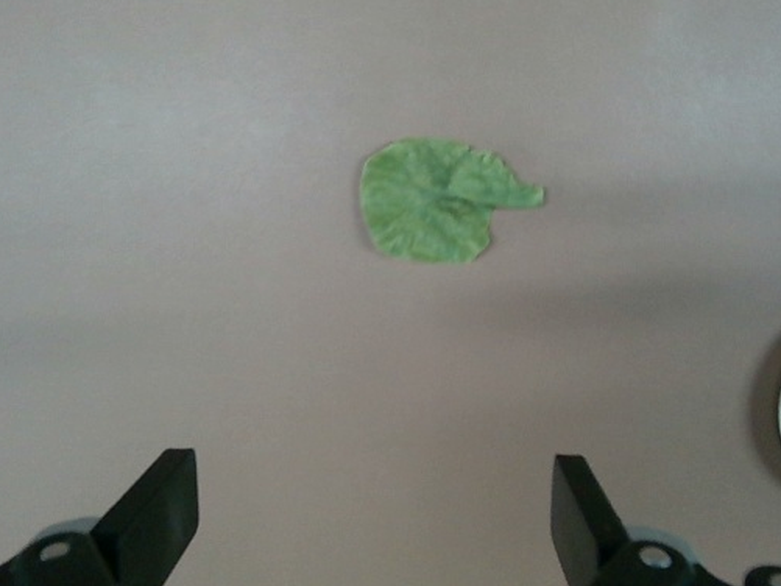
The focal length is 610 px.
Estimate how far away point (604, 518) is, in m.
0.12
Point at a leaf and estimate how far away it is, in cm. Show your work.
Location: (438, 200)
Endpoints: (360, 201), (543, 201)
Size in the image = 543 − 360 = 183 px
Real size ≈ 15.0 cm
Distance from the camera = focal length × real size / size in the image = 610 × 15.0 / 183 = 50.0 cm
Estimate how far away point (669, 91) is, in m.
0.49
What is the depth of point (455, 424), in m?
0.53
